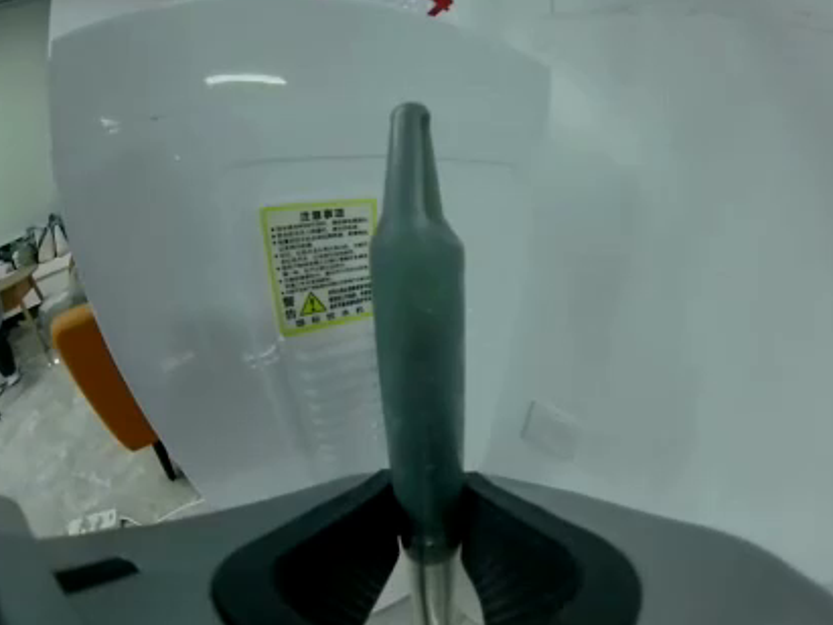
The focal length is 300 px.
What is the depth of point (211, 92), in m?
0.091
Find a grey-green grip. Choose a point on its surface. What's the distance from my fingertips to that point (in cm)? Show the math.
Where the fingertips would meet: pixel (410, 467), depth ≈ 10.7 cm
Grey-green grip: pixel (422, 321), depth ≈ 7.1 cm
Forward = object depth - fingertip depth = 7.1 - 10.7 = -3.6 cm
Right of the fingertips ≈ 0.5 cm
Down from the fingertips ≈ -5.3 cm
Distance = √(forward² + right² + down²) = √((-3.6)² + 0.5² + (-5.3)²) = 6.4 cm
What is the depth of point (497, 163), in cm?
18.5
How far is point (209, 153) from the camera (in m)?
0.102
